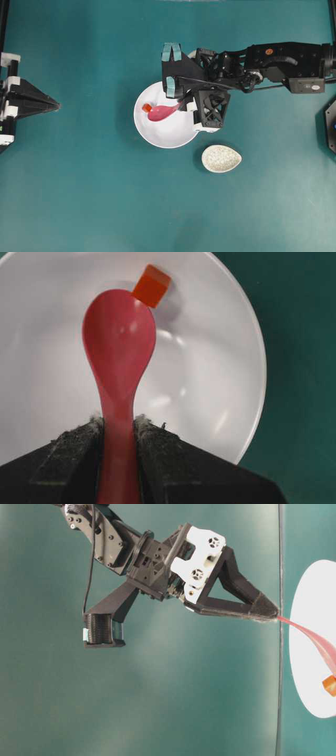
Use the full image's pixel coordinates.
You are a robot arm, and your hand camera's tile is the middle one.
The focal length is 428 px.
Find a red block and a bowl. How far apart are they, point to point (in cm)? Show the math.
Red block: at (151, 285), depth: about 22.3 cm
Bowl: at (0, 368), depth: about 23.6 cm
Offset across the image: about 9.2 cm
Depth offset = 23.6 - 22.3 = 1.3 cm
Total distance = sqrt(offset across the image^2 + depth offset^2) = sqrt(9.2^2 + 1.3^2) = 9.3 cm
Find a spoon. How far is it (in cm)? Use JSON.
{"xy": [118, 381], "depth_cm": 15.8}
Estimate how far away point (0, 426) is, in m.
0.231
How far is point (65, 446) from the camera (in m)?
0.117
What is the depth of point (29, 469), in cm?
9.7
